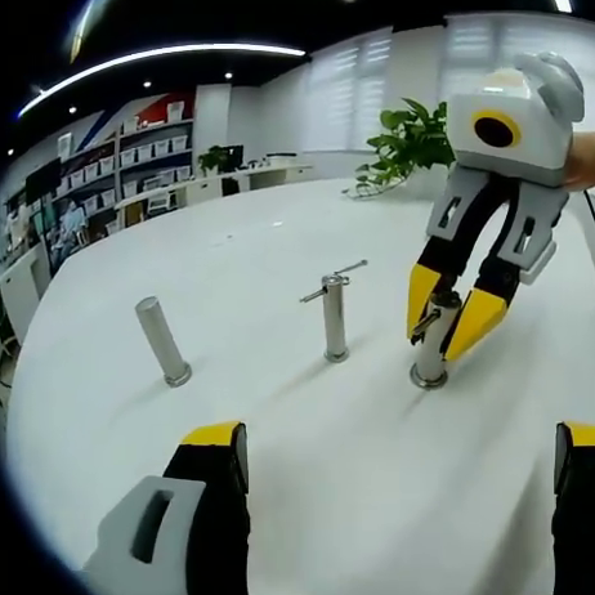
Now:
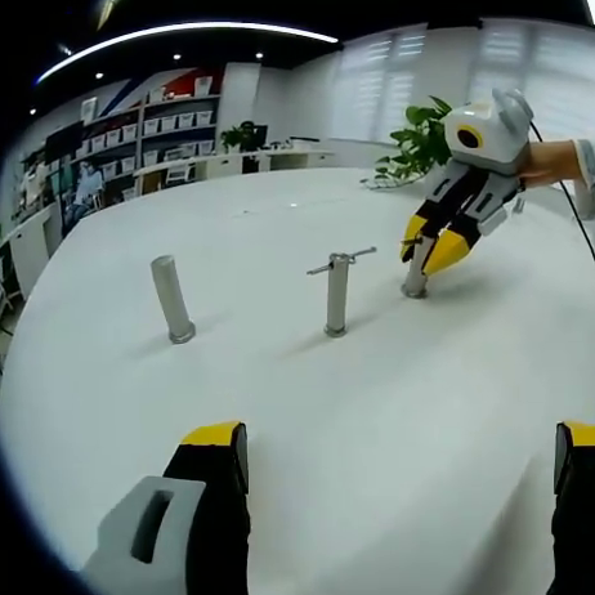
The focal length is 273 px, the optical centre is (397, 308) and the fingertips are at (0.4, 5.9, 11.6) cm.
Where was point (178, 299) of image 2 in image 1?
[168, 340]
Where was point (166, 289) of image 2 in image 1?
[155, 331]
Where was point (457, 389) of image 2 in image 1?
[466, 403]
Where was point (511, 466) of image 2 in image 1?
[519, 473]
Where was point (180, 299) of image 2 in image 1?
[171, 340]
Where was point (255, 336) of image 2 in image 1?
[253, 371]
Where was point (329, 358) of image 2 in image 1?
[330, 386]
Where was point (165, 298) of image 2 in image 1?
[155, 340]
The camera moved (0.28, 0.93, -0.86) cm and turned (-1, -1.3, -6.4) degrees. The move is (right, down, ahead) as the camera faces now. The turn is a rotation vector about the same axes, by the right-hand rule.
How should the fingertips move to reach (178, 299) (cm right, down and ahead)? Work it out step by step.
Same point in image 1: (168, 340)
Lens distortion: too large to triangulate
Estimated depth ≈ 15.0 cm
Right of the camera ≈ -15.8 cm
Down from the camera ≈ -0.7 cm
From the fingertips = (right, down, depth) - fingertips = (-15.8, -0.7, 15.0) - (0.4, 5.9, 11.6) = (-16.2, -6.6, 3.4) cm
Between the fingers? no
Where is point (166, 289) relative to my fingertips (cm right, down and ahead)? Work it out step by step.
Same point in image 1: (155, 331)
Lens distortion: too large to triangulate
Estimated depth ≈ 13.8 cm
Right of the camera ≈ -16.0 cm
Down from the camera ≈ -1.4 cm
From the fingertips = (right, down, depth) - fingertips = (-16.0, -1.4, 13.8) - (0.4, 5.9, 11.6) = (-16.4, -7.3, 2.2) cm
Between the fingers? no
